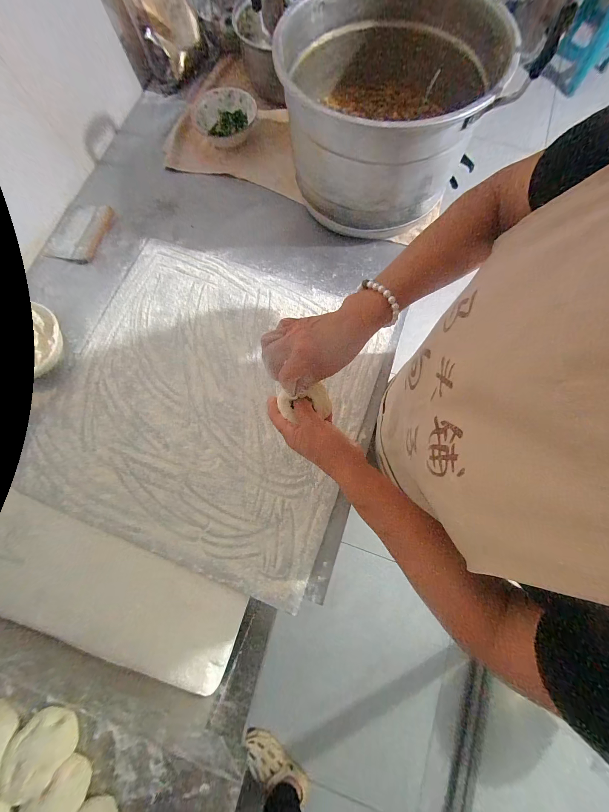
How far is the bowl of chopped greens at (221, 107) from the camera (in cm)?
65.0
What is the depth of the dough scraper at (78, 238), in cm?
62.1
